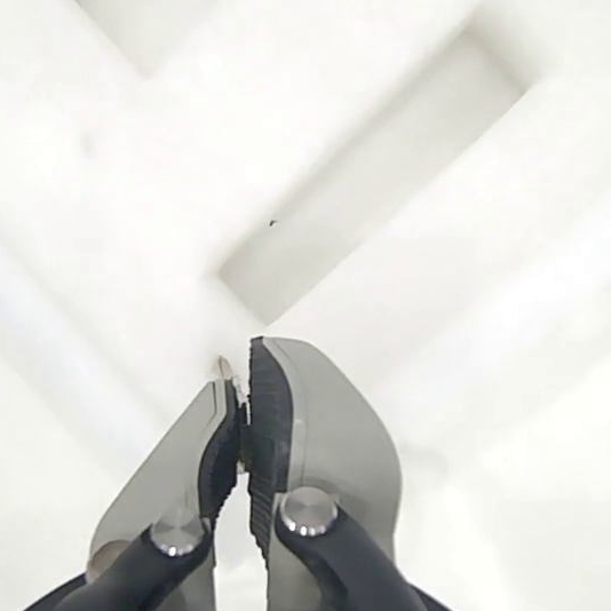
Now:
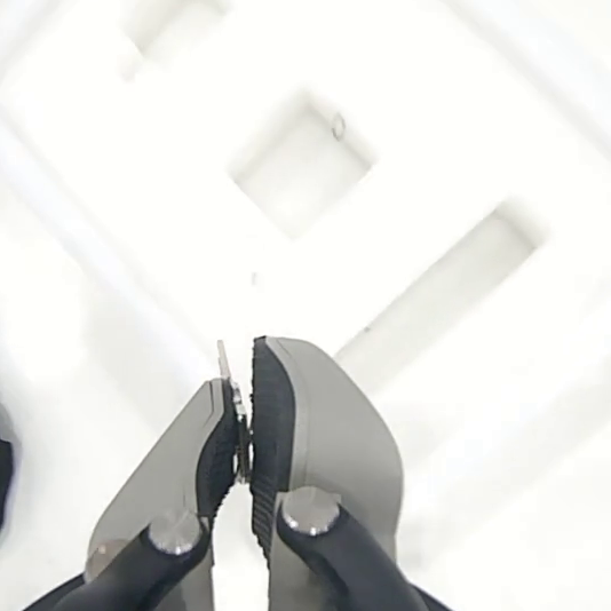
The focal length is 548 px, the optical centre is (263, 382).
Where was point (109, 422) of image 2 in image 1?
[16, 397]
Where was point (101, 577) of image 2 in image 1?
on the gripper
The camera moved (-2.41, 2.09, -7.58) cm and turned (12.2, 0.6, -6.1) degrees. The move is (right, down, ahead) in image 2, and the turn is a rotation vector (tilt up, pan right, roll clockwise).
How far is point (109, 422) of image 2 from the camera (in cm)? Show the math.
Same point in image 1: (16, 397)
Lens distortion: small
With the camera's turn undone = (16, 397) rotated by (-12.2, -0.6, 6.1) degrees = (-3, 489)
Parallax in x = -3 - 109 = -112 px
Pixels from centre = -3 - 263 = -266 px
Depth = (focal length * move right - pixels from centre * move ahead) / parallax = (548 * (-2.41) - (-266) * (-7.58)) / (-112) = (-1320.68 - 2016.28) / (-112) = -3336.96 / (-112) = 29.8 cm
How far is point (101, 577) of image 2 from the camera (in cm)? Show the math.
Same point in image 1: it moves with the camera, so can't triangulate
Estimated depth ~ 8.0 cm
